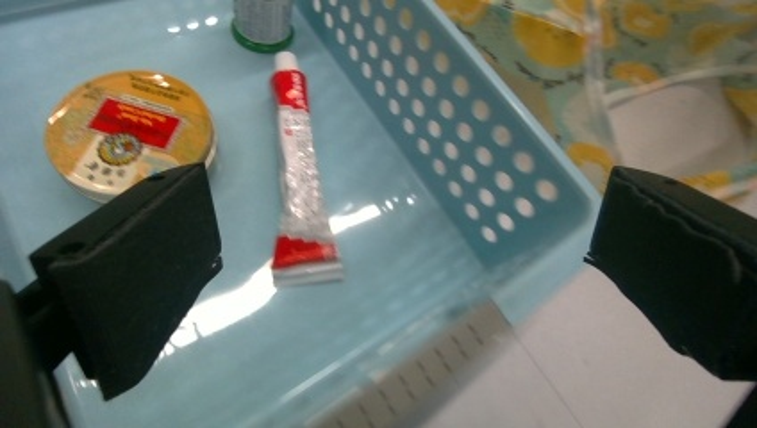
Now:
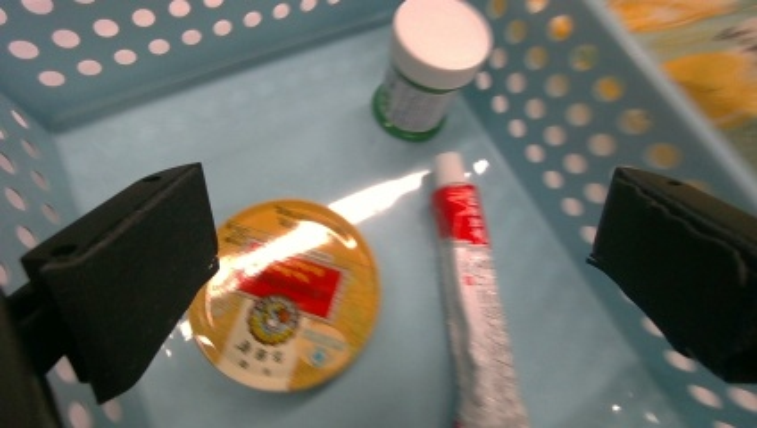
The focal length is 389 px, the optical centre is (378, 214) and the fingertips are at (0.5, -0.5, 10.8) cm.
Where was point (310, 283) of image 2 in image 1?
[153, 126]
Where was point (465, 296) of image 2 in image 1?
[284, 142]
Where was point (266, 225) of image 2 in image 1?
[120, 87]
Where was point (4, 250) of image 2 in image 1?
out of view
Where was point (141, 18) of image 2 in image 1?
out of view
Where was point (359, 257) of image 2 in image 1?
[196, 110]
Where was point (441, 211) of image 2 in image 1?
[274, 90]
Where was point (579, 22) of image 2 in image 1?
out of view
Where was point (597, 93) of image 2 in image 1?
out of view
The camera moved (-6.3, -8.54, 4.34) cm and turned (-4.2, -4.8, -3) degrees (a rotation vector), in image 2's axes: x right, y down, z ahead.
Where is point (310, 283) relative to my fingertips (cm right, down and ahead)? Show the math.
In image 1: (153, 126)
Lens distortion: small
Without the rotation = (153, 126) rotated by (4.2, 4.8, 3) degrees = (196, 89)
Shift in y = 89 - 283 = -194 px
Pixels from centre = 89 - 214 = -125 px
Depth = (focal length · move down - pixels from centre · move ahead) / shift = (389 · (-8.54) - (-125) · 4.34) / (-194) = (-3322.06 - (-542.5)) / (-194) = -2779.56 / (-194) = 14.3 cm
Right of the camera = (x - centre x) · depth / focal length = (310 - 378) · 14.3 / 389 = -2.5 cm
Down from the camera = (y - centre y) · depth / focal length = (283 - 214) · 14.3 / 389 = 2.5 cm
Offset = (right, down, depth) - fingertips = (-2.5, 2.5, 14.3) - (0.5, -0.5, 10.8) = (-3.0, 3.0, 3.5) cm
Is that point where the fingertips would close? no
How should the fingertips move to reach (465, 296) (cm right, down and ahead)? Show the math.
In image 1: (284, 142)
Lens distortion: small
Without the rotation = (284, 142) rotated by (4.2, 4.8, 3) degrees = (321, 109)
Shift in y = 109 - 296 = -187 px
Pixels from centre = 109 - 214 = -105 px
Depth = (focal length · move down - pixels from centre · move ahead) / shift = (389 · (-8.54) - (-105) · 4.34) / (-187) = (-3322.06 - (-455.7)) / (-187) = -2866.36 / (-187) = 15.3 cm
Right of the camera = (x - centre x) · depth / focal length = (465 - 378) · 15.3 / 389 = 3.4 cm
Down from the camera = (y - centre y) · depth / focal length = (296 - 214) · 15.3 / 389 = 3.2 cm
Offset = (right, down, depth) - fingertips = (3.4, 3.2, 15.3) - (0.5, -0.5, 10.8) = (2.9, 3.7, 4.5) cm
Is that point where the fingertips would close? no
